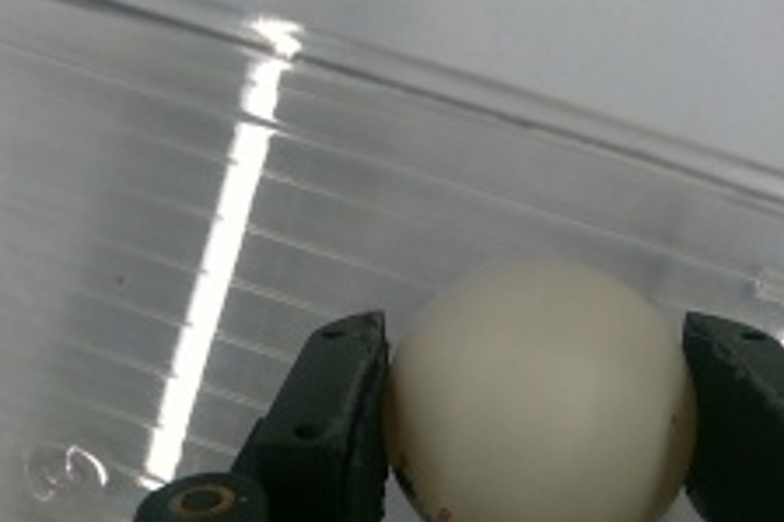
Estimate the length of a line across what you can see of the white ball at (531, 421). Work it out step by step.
Actual size ≈ 3.5 cm
Edge pixels: (415, 499), (669, 330)
Apparent size = √((669 − 415)² + (499 − 330)²) = 305 px
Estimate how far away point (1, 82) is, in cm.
14.7
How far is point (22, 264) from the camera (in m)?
0.151
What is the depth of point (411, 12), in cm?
13.9
